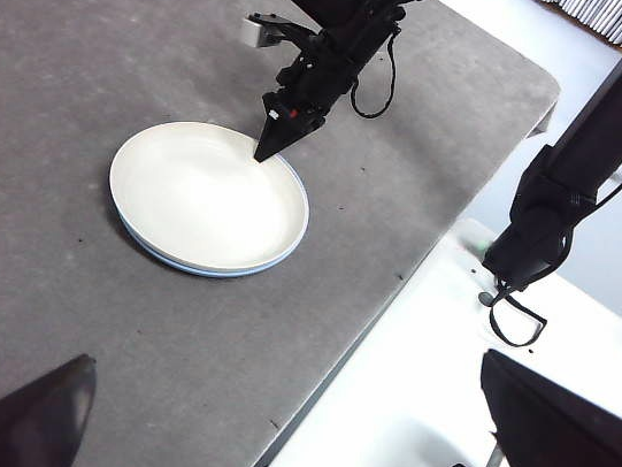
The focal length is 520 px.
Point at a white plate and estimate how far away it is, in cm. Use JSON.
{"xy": [207, 194], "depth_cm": 56.4}
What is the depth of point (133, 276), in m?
0.49
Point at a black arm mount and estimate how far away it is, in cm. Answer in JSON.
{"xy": [546, 206], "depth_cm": 53.0}
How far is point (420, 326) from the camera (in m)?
0.54
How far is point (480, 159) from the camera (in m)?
0.74
